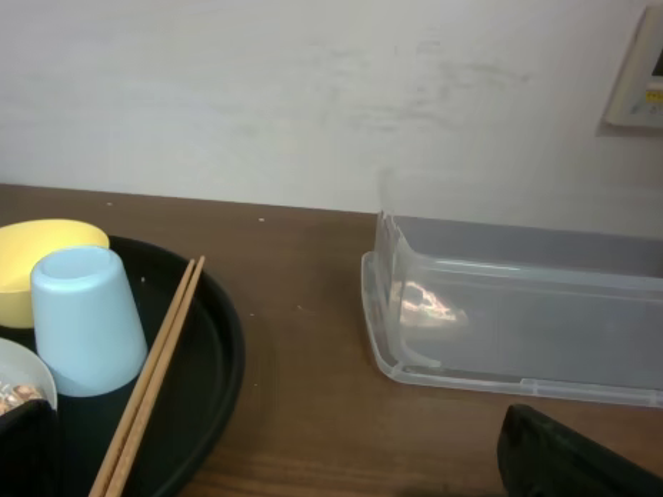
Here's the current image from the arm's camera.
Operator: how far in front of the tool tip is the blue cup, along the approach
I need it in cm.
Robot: 17.8 cm
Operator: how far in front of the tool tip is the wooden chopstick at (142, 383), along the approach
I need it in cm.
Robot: 17.5 cm
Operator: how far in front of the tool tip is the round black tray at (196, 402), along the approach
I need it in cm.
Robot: 17.6 cm
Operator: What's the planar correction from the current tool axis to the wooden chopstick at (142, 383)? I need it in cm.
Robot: left by 9.1 cm / down by 13.6 cm
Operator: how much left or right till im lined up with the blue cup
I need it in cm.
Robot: left by 12.2 cm
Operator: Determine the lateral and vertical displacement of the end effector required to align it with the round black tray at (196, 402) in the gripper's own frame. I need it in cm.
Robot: left by 5.6 cm / down by 15.3 cm
